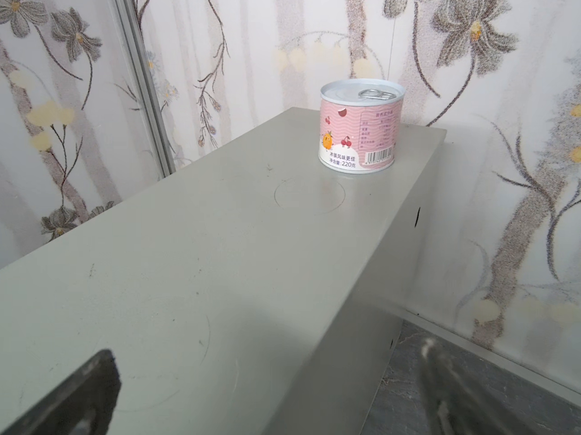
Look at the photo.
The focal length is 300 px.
As for point [537, 147] and point [497, 300], the farther away is point [497, 300].
The camera sees point [242, 127] at a depth of 65.5 centimeters.
Going straight from point [242, 127] to point [537, 147] covers 49.7 centimeters.
Looking through the camera, point [1, 309] is about 17.6 centimeters away.
